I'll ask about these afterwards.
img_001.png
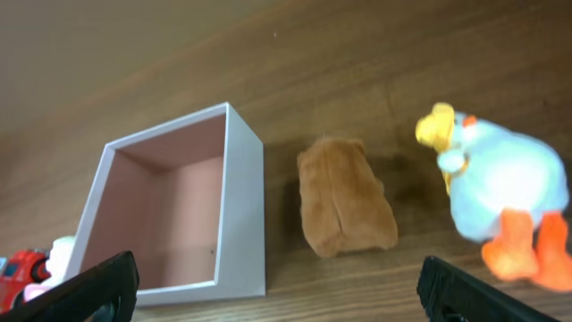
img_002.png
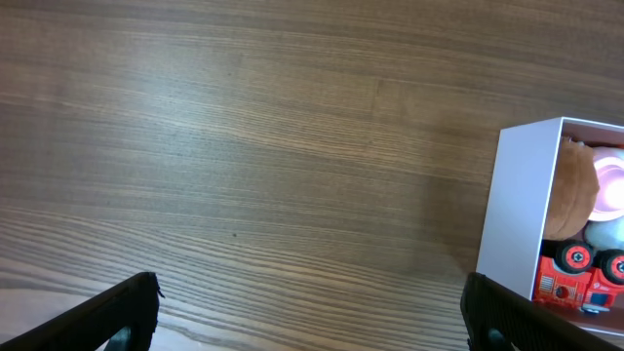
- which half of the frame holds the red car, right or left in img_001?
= left
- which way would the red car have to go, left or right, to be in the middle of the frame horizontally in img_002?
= left
